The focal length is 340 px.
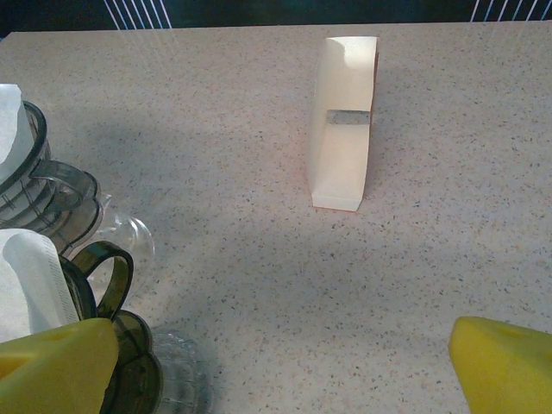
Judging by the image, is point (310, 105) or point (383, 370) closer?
point (383, 370)

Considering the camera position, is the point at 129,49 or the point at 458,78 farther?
the point at 129,49

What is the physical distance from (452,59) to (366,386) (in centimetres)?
43.3

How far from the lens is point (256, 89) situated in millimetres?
479

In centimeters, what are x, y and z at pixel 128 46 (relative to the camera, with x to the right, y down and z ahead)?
(-26.6, -29.3, 59.7)

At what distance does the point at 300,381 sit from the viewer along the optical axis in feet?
0.873

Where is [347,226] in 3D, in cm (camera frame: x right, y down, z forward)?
(7.0, 1.6, 33.8)

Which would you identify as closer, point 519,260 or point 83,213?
point 83,213

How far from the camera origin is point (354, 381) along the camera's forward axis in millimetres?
261

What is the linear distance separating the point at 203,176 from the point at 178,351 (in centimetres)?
20.7

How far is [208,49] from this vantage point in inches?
21.84

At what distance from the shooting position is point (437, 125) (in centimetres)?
39.6

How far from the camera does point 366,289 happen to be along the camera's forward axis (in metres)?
0.301

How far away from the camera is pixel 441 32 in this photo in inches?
19.60

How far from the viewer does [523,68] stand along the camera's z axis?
1.414ft

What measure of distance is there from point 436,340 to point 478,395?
212 mm

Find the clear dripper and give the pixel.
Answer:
(52, 185)

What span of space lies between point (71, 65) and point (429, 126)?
59.7 cm

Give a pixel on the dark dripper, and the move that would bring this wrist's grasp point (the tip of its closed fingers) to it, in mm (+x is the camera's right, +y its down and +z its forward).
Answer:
[136,376], offset (-81, 59, 96)
